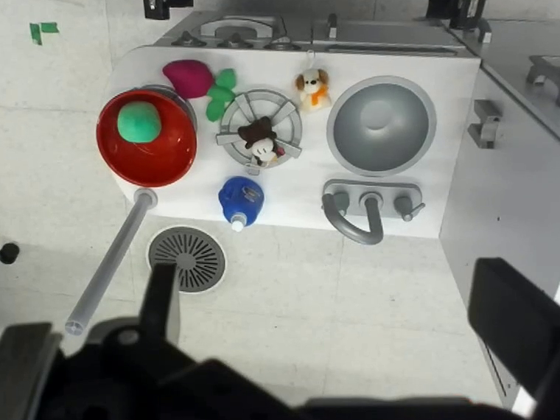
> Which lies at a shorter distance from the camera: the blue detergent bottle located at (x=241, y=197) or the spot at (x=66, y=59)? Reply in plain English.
Of the blue detergent bottle located at (x=241, y=197) and the spot at (x=66, y=59), the shallower in depth is the blue detergent bottle located at (x=241, y=197).
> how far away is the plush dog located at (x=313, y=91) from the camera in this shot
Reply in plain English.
Looking through the camera, the plush dog located at (x=313, y=91) is about 82.2 centimetres away.
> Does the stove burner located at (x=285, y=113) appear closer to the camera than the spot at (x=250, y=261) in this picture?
yes
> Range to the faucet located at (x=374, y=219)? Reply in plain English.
The distance between the lens and the faucet located at (x=374, y=219) is 84.8 centimetres.
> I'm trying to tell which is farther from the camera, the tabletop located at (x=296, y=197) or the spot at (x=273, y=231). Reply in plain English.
Depth comparison of the tabletop located at (x=296, y=197) and the spot at (x=273, y=231): the farther is the spot at (x=273, y=231).
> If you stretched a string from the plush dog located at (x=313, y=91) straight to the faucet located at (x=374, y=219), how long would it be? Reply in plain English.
Measured point to point, the plush dog located at (x=313, y=91) and the faucet located at (x=374, y=219) are 21.6 centimetres apart.
